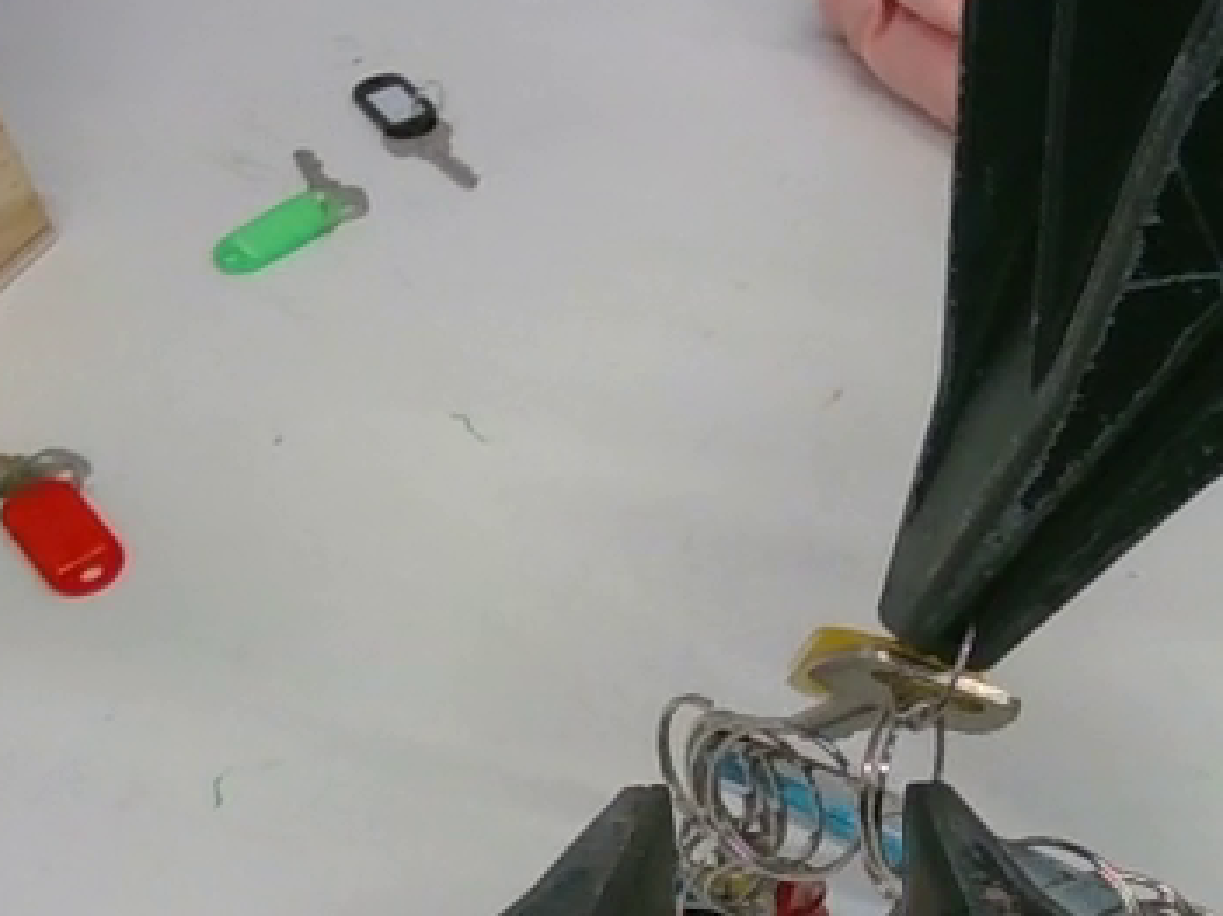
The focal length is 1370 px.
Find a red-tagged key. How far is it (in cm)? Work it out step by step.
Location: (67, 541)
Opposite edges: (8, 528), (84, 462)
Apparent span = √((84 − 8)² + (528 − 462)²) = 101 px
True span ≈ 3.0 cm
Distance = focal length × true span / apparent span = 1370 × 3.0 / 101 = 40.7 cm
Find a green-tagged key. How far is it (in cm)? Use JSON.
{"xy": [322, 203], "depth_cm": 48.1}
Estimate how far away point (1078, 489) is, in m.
0.13
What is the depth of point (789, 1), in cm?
57.5
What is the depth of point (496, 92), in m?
0.53
